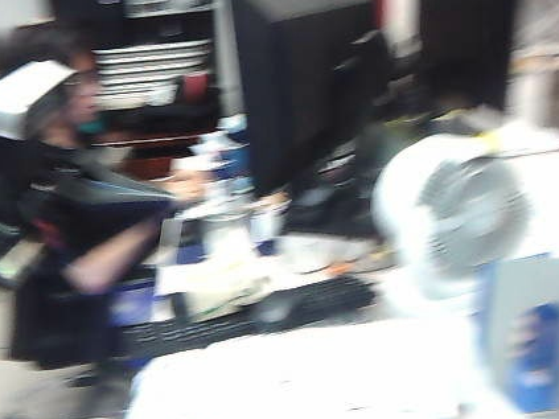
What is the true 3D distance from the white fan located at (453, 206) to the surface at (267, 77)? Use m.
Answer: roughly 0.37 m
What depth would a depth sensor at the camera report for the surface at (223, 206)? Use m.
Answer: roughly 1.58 m
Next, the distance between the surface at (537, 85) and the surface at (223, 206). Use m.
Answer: roughly 2.28 m
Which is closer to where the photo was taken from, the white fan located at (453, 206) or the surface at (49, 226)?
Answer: the surface at (49, 226)
